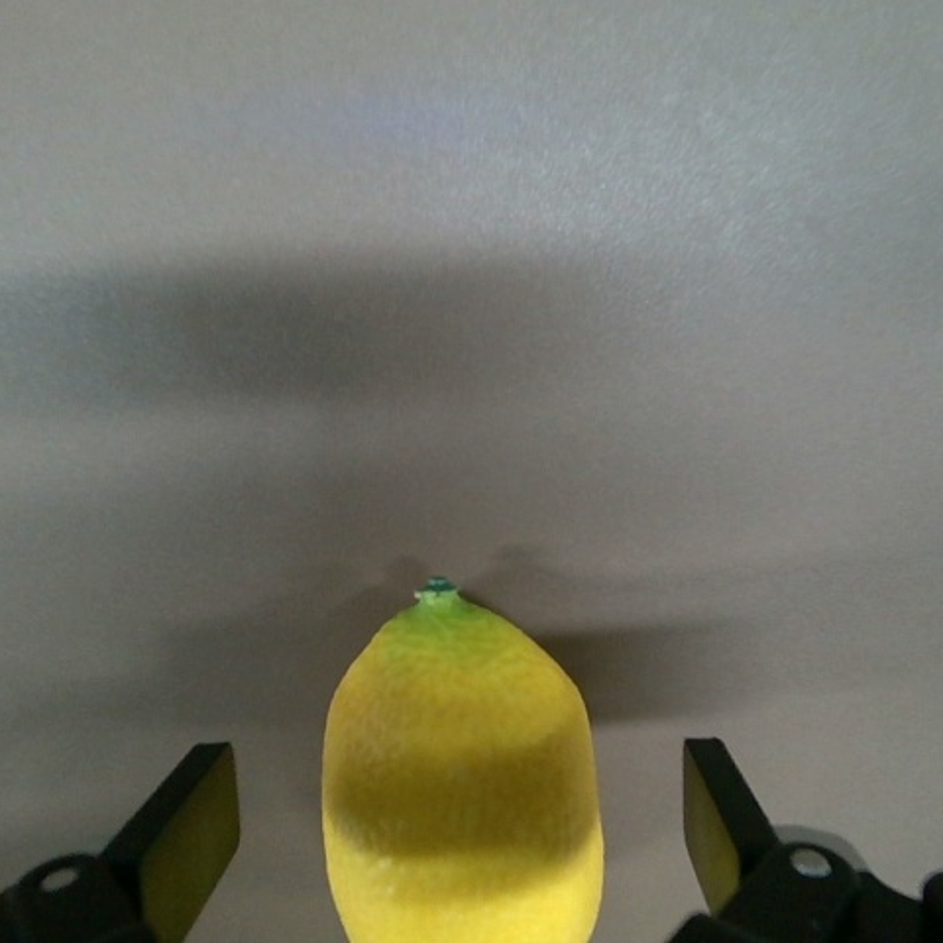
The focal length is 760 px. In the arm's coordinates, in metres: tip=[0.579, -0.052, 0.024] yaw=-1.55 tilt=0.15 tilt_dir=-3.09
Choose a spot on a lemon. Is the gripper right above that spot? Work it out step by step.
Lemon: at (464, 773)
Going straight down, the gripper lands at: (461, 751)
Error right in the image ≈ 0.001 m
Error up in the image ≈ 0.010 m, ignoring height (the point only appears below the landing spot because of the viewpoint)
Image right, in the arm's axes = (cos(yaw), sin(yaw)) = (cos(-1.55), sin(-1.55)) = (0.021, -1.000)
Image up, in the arm's axes = (-sin(yaw), cos(yaw)) = (1.000, 0.021)
Move = error right × image right + error up × image up = 0.001 × (0.021, -1.000) + 0.010 × (1.000, 0.021) = (0.010, -0.001) m
Target = tip + move = (0.579, -0.052) + (0.010, -0.001) = (0.589, -0.053) m
Length of the move = √(0.010² + (-0.001)²) = 0.010 m
Lined up (within 0.02 m)? 0.010 < 0.02, so yes
